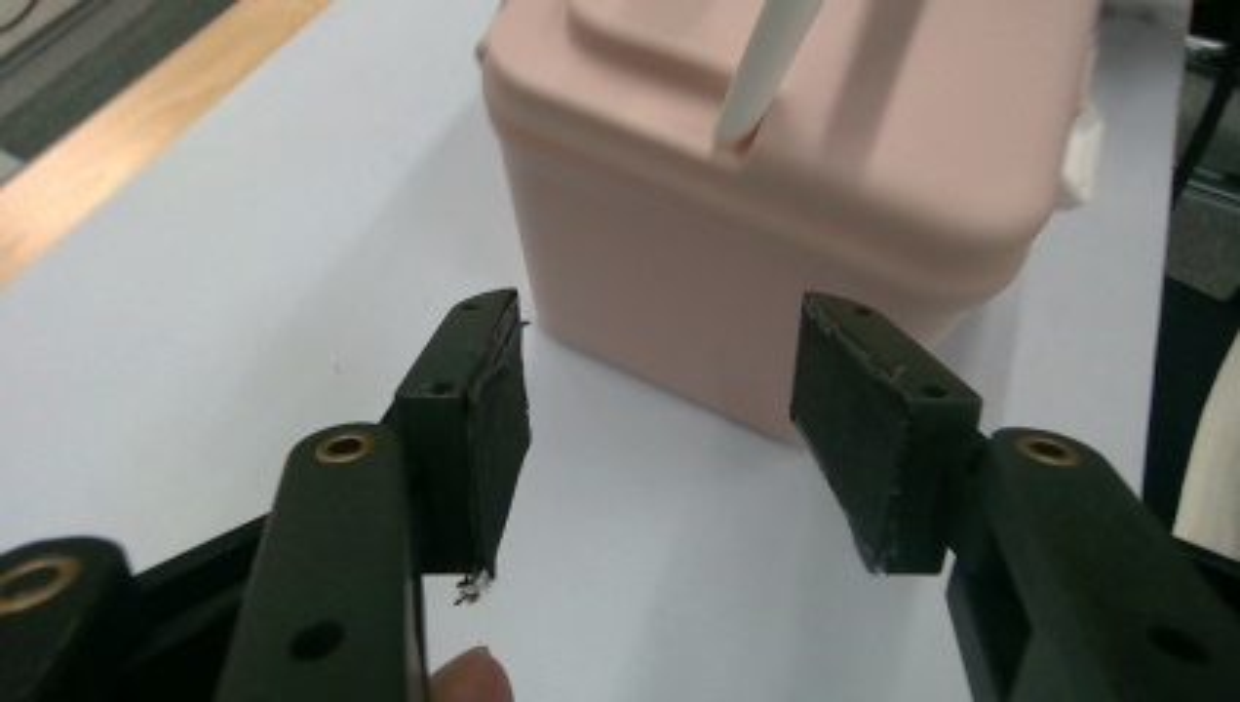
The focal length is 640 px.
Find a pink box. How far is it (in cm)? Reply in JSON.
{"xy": [881, 200], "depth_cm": 14.4}
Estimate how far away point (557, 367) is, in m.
0.29
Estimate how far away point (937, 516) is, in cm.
8.0
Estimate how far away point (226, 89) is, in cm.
39.3
